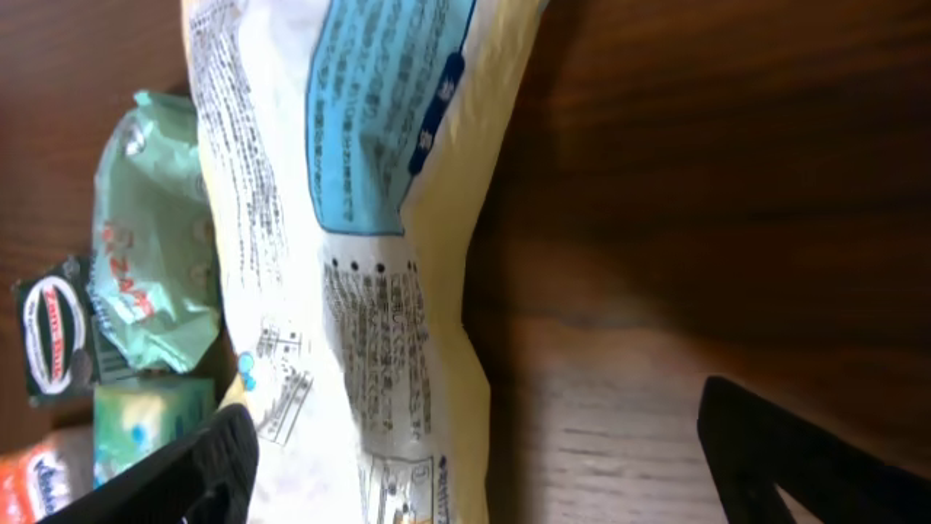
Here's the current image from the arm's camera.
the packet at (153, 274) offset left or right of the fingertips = left 0.11 meters
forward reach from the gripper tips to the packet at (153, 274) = 0.08 meters
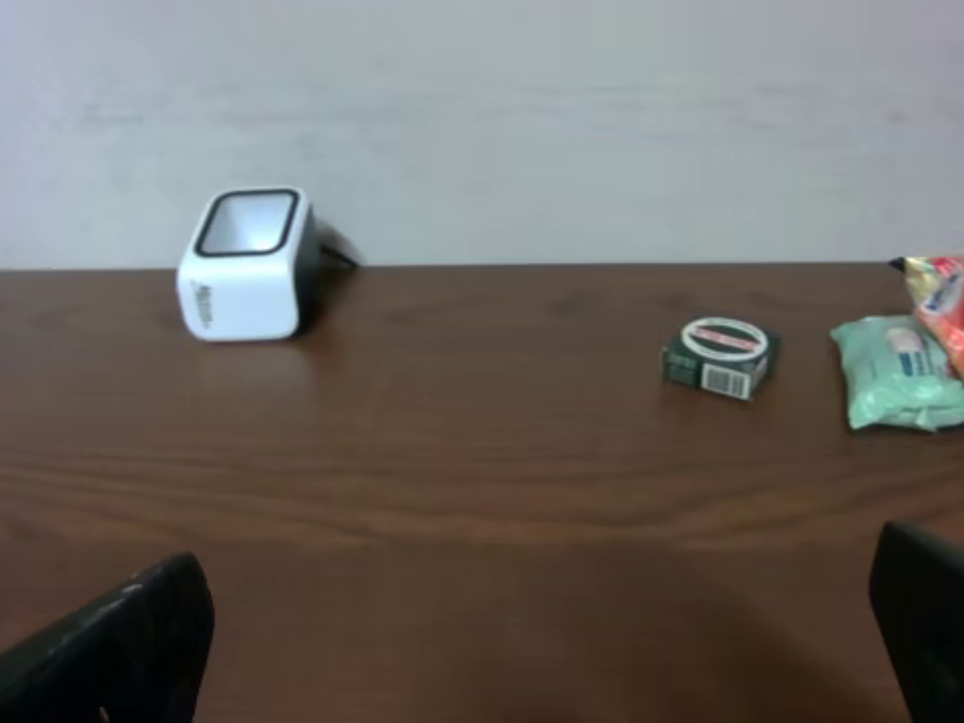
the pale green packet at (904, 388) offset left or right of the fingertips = right 0.22 meters
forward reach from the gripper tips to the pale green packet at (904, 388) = 0.27 meters
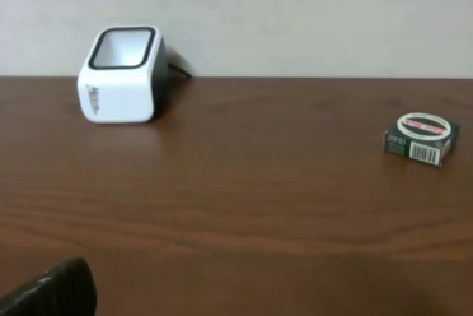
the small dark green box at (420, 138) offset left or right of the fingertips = right 0.13 meters
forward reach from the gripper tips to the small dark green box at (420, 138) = 0.32 meters
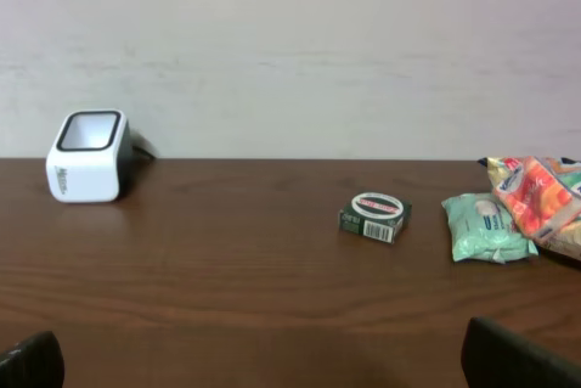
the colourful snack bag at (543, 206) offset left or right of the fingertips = right 0.26 meters
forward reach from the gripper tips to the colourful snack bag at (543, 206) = 0.26 meters
